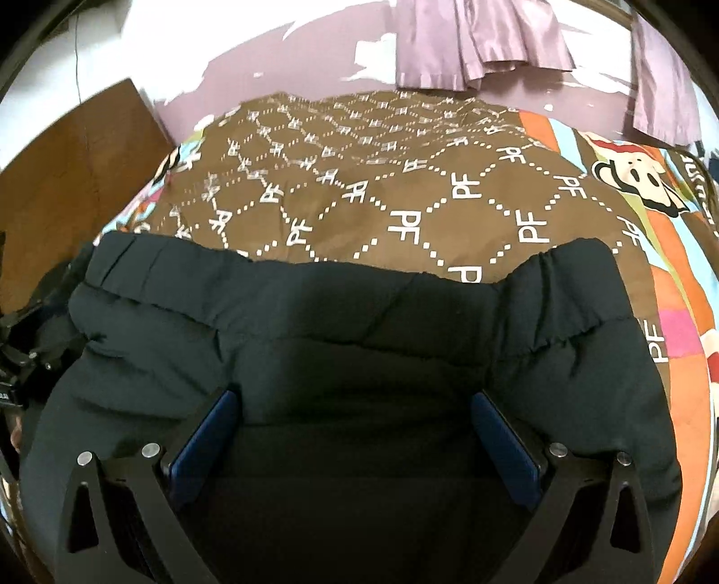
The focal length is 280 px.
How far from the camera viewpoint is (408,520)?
66 mm

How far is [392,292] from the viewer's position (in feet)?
0.366

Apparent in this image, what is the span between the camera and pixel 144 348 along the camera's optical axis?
0.116 meters

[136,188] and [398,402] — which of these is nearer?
[398,402]

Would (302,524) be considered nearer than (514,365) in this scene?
Yes

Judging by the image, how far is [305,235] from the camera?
0.805 feet

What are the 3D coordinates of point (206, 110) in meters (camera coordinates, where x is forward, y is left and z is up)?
(0.731, 0.566, 0.772)

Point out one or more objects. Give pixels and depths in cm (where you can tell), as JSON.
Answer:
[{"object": "wooden headboard", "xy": [67, 170]}, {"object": "waistband", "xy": [314, 287], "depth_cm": 11.1}]

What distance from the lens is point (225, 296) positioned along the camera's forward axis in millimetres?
121

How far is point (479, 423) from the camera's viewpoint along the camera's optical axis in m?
0.094

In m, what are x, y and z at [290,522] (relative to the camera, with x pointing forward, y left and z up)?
(0.062, 0.018, -0.061)

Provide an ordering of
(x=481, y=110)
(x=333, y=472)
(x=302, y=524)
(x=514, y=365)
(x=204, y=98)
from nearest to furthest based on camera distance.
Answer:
(x=302, y=524) → (x=333, y=472) → (x=514, y=365) → (x=481, y=110) → (x=204, y=98)

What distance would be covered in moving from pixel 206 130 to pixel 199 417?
0.807 metres

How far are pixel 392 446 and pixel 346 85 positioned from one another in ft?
2.968

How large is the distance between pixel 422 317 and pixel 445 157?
22.5cm

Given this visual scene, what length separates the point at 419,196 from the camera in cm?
22.6

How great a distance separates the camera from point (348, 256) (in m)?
0.215

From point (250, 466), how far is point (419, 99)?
0.714m
